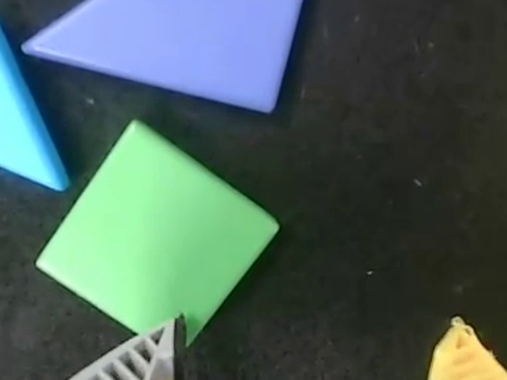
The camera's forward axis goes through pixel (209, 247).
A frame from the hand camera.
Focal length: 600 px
Prompt: Give three numbers, x, y, z, in millimeters: the position of the green square relative to the camera, with axes x right, y down, z forward.
Response: [-10, -1, 117]

